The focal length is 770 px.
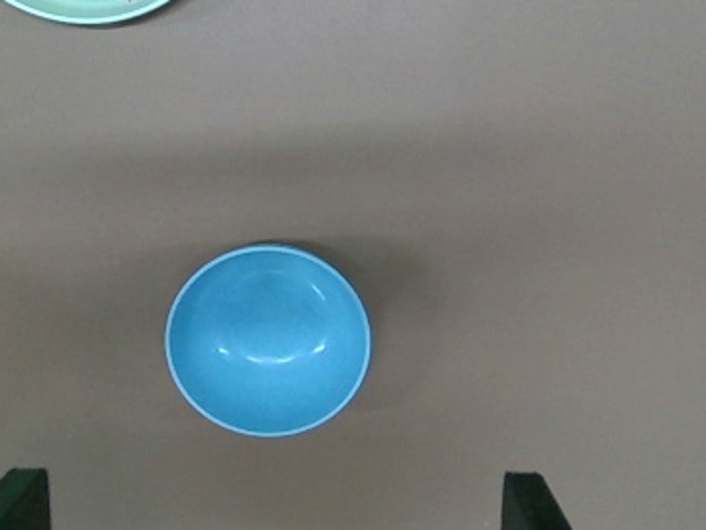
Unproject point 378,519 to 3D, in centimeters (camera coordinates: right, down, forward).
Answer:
(2.0, 19.7, 61.6)

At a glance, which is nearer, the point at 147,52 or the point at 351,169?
the point at 147,52

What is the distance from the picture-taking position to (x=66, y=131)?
50.2 cm

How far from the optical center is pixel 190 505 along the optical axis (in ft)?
1.985

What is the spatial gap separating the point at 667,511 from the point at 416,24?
0.428m

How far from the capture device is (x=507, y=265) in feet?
1.805

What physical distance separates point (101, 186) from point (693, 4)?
41.3cm

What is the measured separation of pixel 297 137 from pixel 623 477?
366 millimetres

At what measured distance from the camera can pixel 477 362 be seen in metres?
0.575

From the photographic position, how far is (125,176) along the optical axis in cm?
51.5

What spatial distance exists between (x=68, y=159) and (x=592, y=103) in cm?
35.6

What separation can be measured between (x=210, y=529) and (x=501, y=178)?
0.350 m

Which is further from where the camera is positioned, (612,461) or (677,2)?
(612,461)

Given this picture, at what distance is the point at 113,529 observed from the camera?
609mm

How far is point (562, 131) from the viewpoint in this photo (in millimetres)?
519

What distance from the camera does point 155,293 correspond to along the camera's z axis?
545 millimetres

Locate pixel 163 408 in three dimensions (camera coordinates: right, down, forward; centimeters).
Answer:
(-14.1, 10.5, 57.6)

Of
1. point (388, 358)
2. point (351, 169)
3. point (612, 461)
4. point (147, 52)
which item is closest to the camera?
point (147, 52)

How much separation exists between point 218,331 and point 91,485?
0.549 feet

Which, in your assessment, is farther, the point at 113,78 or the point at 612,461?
the point at 612,461

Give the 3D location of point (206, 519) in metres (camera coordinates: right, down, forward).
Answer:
(-0.114, 0.196, 0.610)

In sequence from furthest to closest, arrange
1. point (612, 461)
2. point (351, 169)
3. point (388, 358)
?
point (612, 461) → point (388, 358) → point (351, 169)

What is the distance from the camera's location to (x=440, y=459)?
60.1cm
